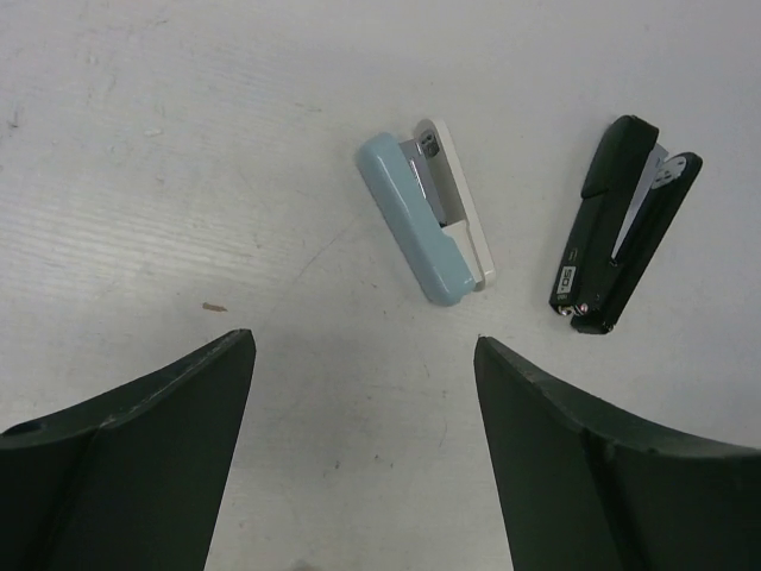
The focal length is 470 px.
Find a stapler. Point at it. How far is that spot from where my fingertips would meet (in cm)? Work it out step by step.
Where the fingertips would meet: at (362, 344), depth ≈ 14.9 cm
Stapler: at (635, 189), depth ≈ 31.1 cm
Ahead = object depth - fingertip depth = 31.1 - 14.9 = 16.2 cm
Right of the fingertips ≈ 17.8 cm
Down from the fingertips ≈ -8.5 cm
Total distance = sqrt(ahead^2 + right^2 + down^2) = sqrt(16.2^2 + 17.8^2 + (-8.5)^2) = 25.5 cm
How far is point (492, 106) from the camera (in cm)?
30.3
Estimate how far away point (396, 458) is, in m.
0.28
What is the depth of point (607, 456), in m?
0.06
